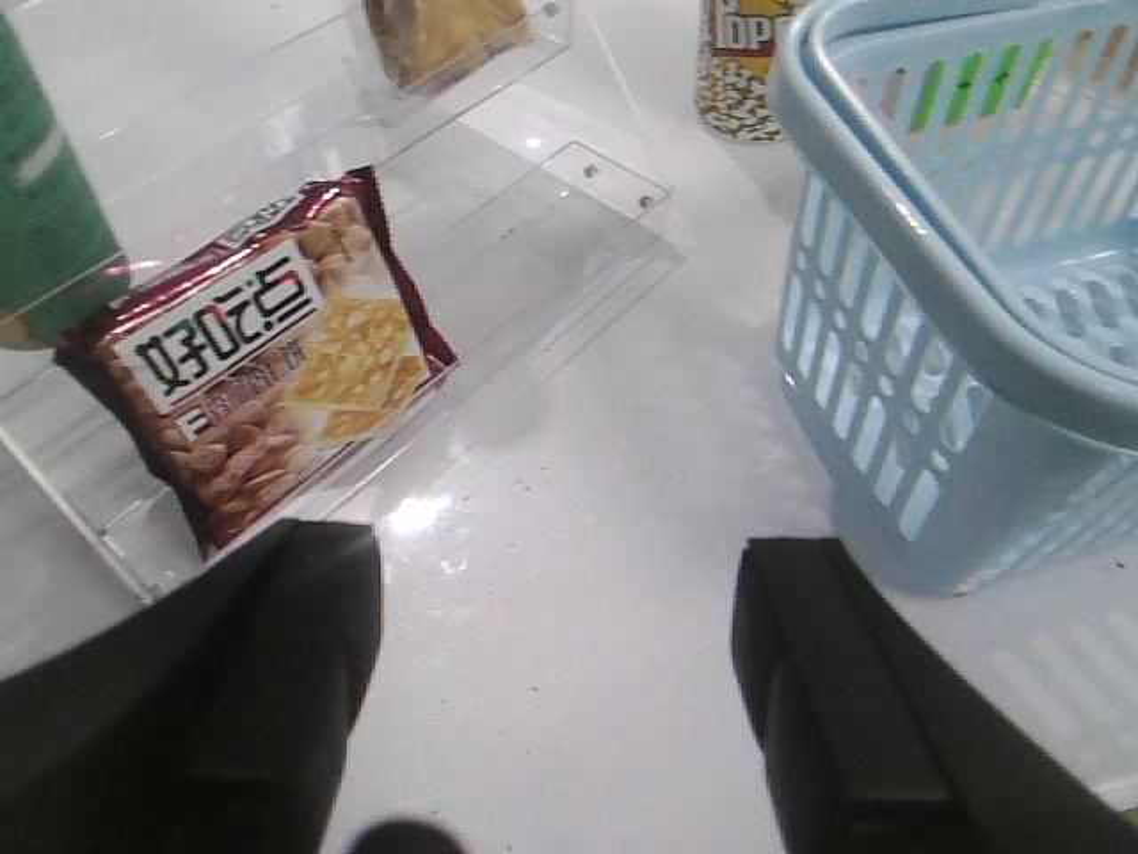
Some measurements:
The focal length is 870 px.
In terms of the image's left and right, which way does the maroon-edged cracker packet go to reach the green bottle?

left

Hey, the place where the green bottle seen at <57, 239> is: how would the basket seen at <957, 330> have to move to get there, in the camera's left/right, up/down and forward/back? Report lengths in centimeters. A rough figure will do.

left 31 cm, up 4 cm and forward 7 cm

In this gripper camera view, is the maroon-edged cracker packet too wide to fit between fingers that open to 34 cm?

no

